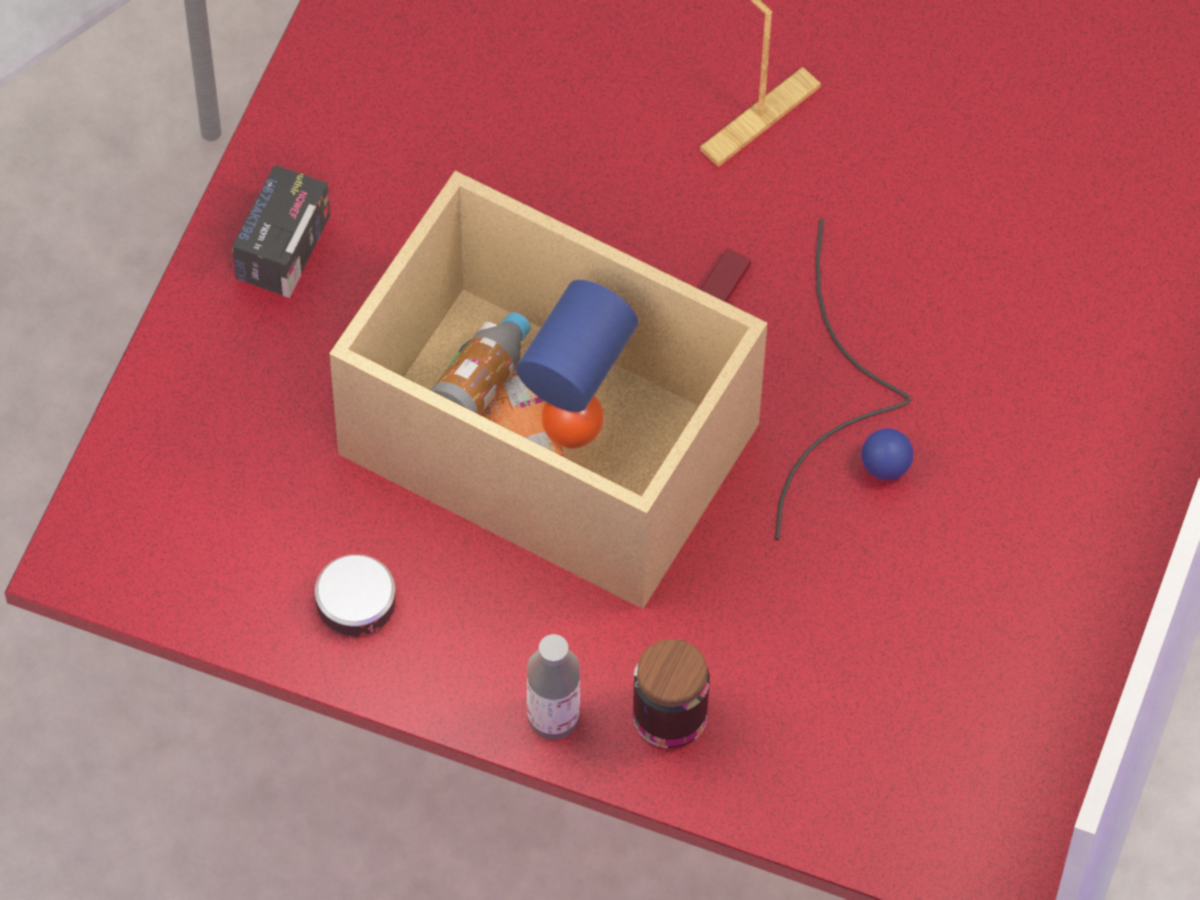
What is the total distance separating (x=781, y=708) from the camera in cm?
468.2

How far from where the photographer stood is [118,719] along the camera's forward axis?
5.560 m

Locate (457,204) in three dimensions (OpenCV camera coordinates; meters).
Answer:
(-0.153, -0.264, 4.754)

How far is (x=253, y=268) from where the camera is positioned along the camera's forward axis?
4.890 metres

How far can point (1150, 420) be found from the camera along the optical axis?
15.923ft

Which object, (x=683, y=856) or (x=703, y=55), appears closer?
(x=703, y=55)

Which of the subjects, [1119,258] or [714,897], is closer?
[1119,258]

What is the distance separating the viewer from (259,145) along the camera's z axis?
5.013 m

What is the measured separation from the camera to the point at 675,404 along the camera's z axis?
191.08 inches

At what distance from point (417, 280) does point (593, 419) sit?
9.67 inches

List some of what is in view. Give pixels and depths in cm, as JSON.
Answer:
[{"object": "bottle", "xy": [553, 689], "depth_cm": 455.8}, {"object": "ball", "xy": [573, 425], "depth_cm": 469.1}]

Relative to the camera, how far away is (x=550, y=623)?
4.727m

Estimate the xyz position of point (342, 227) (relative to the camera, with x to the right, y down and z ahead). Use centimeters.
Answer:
(-28.9, -24.9, 496.2)

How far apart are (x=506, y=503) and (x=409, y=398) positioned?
0.560 feet

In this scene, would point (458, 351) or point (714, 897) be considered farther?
point (714, 897)

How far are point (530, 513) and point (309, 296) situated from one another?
413 millimetres

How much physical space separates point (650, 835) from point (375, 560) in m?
0.901

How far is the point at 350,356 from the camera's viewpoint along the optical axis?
4629 mm
